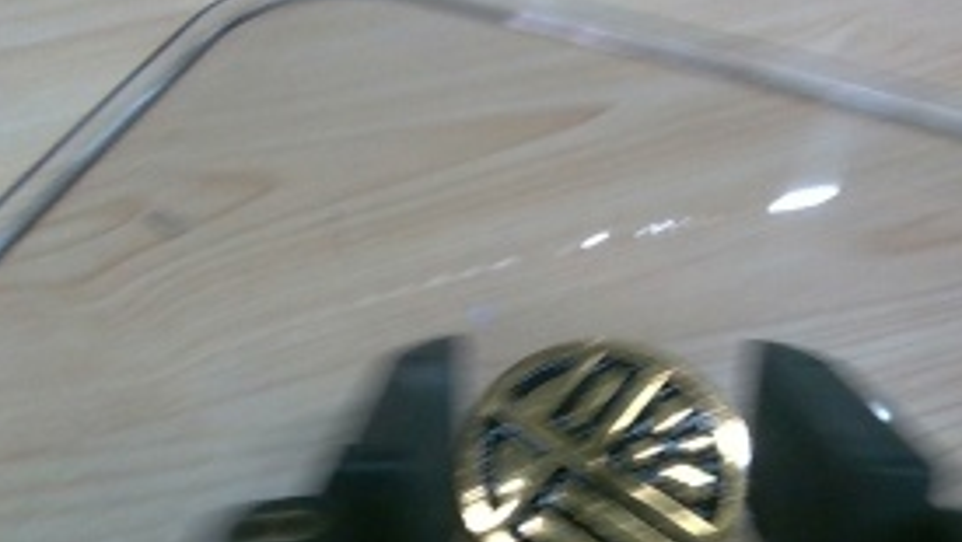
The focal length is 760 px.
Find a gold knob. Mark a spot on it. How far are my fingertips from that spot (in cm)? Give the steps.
Where the fingertips would meet: pixel (599, 428), depth ≈ 11.4 cm
Gold knob: pixel (603, 449), depth ≈ 8.8 cm
Forward = object depth - fingertip depth = 8.8 - 11.4 = -2.6 cm
Right of the fingertips ≈ -0.2 cm
Down from the fingertips ≈ 0.1 cm
Straight-line distance = sqrt(forward^2 + right^2 + down^2) = sqrt((-2.6)^2 + (-0.2)^2 + 0.1^2) = 2.6 cm
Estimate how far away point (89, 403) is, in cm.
12.7
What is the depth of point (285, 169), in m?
0.16
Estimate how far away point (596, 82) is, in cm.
17.5
